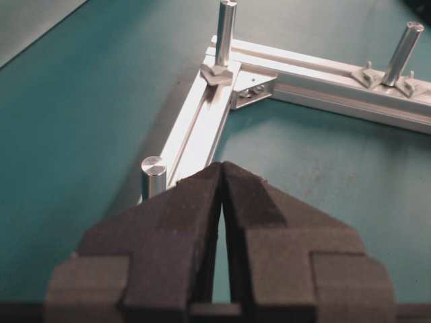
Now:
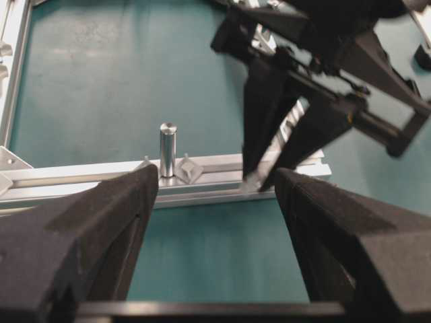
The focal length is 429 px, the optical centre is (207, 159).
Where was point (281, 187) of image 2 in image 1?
on the gripper
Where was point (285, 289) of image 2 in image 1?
out of view
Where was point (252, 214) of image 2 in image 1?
out of view
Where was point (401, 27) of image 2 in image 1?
out of view
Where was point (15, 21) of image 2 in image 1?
[202, 144]
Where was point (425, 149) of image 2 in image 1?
out of view
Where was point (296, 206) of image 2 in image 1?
on the gripper
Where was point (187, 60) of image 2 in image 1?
out of view
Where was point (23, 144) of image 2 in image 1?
out of view
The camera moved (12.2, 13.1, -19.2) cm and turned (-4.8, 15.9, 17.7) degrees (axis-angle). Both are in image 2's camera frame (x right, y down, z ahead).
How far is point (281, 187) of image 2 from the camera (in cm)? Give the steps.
In image 1: it moves with the camera, so can't triangulate
Depth: about 15.6 cm
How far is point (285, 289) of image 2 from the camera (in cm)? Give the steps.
In image 1: out of view, so can't triangulate
Depth: about 32.8 cm
